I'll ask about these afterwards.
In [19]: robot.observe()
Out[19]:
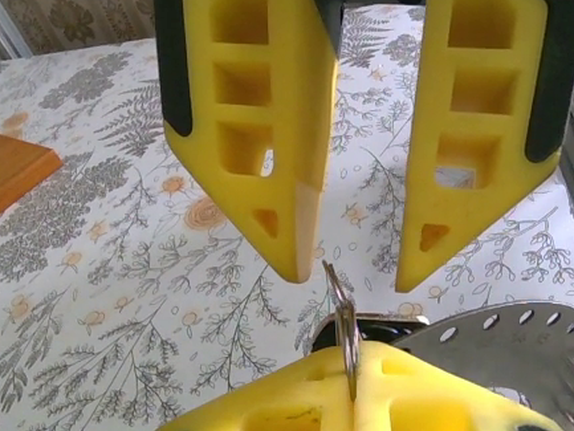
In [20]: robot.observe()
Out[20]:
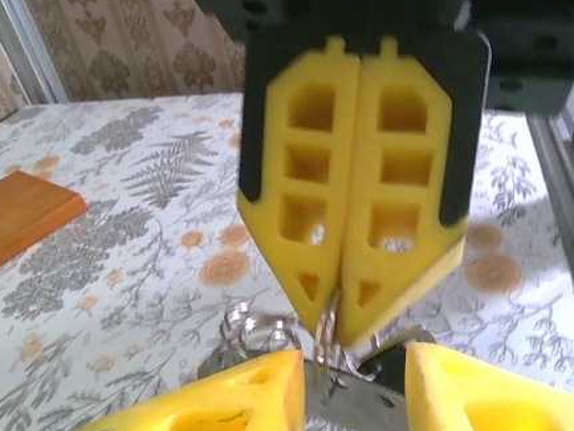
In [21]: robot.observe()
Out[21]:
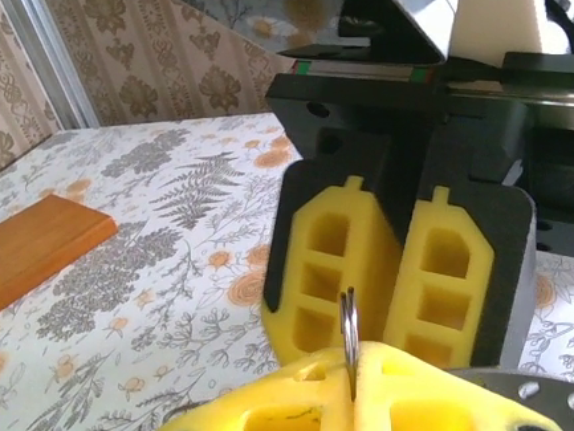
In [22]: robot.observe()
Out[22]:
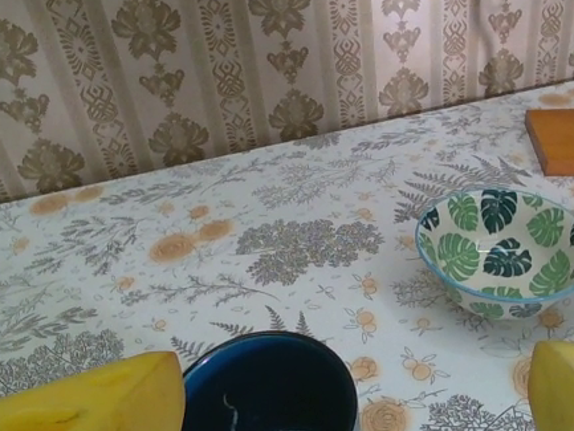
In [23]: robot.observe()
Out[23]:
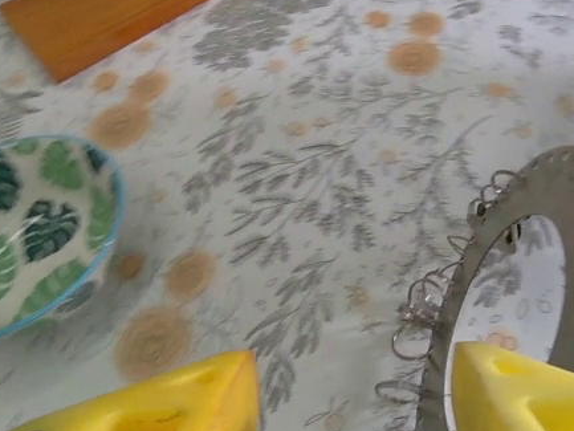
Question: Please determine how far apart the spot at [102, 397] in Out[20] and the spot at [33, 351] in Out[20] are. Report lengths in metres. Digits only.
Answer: 0.078

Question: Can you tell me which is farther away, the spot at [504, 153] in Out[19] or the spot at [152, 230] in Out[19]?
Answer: spot at [152, 230] in Out[19]

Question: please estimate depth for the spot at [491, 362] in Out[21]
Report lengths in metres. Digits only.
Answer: 0.104

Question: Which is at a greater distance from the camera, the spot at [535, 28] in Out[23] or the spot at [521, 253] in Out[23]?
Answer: spot at [535, 28] in Out[23]

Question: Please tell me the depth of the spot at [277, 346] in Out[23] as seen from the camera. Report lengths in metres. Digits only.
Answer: 0.270

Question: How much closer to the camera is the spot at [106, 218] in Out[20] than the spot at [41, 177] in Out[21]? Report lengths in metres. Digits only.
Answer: 0.188

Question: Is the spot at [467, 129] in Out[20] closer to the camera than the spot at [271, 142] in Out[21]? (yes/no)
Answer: yes

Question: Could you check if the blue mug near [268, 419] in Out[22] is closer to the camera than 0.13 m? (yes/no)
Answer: no

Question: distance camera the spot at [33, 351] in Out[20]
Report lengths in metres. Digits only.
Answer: 0.383

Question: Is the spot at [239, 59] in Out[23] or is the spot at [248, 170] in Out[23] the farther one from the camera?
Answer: spot at [239, 59] in Out[23]

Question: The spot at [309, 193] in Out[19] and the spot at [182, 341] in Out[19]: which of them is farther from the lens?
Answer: spot at [182, 341] in Out[19]

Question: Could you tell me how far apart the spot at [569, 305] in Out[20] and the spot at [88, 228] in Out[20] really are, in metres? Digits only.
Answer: 0.408

